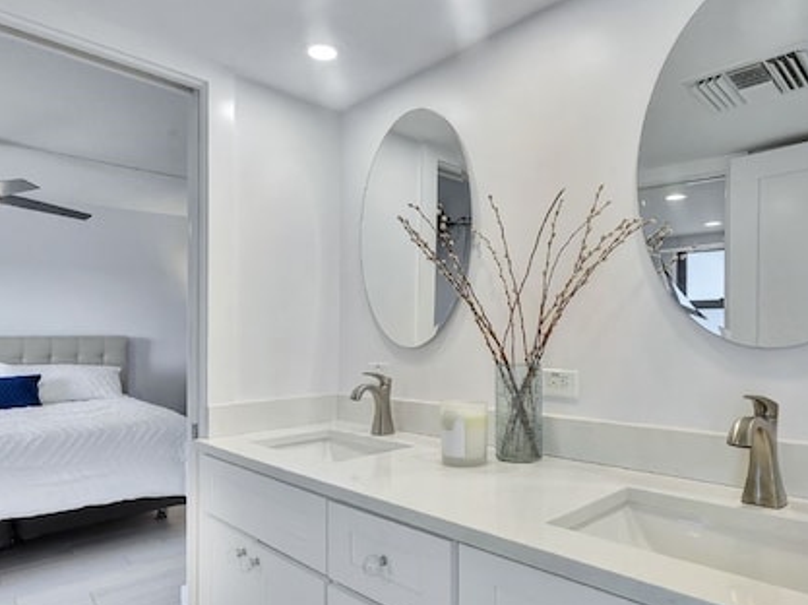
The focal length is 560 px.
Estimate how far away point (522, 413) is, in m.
1.52
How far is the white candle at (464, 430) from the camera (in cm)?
149.2
